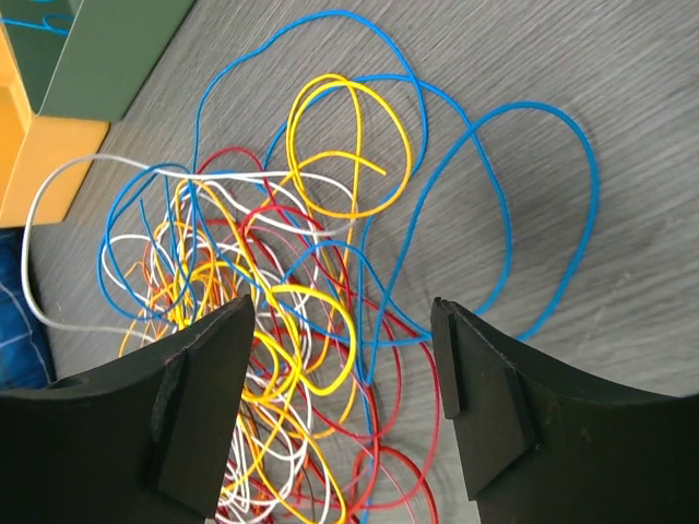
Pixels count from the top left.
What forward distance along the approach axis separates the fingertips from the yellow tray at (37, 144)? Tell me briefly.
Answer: 208 mm forward.
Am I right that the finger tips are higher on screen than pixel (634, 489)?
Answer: Yes.
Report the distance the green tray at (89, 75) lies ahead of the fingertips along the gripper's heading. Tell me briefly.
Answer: 202 mm.
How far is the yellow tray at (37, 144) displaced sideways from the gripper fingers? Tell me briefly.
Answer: 251 mm left.
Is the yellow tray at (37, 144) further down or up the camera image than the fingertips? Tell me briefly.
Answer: In the camera image, the yellow tray at (37, 144) appears further up.
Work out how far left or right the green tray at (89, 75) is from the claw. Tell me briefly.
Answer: That's 178 mm left.
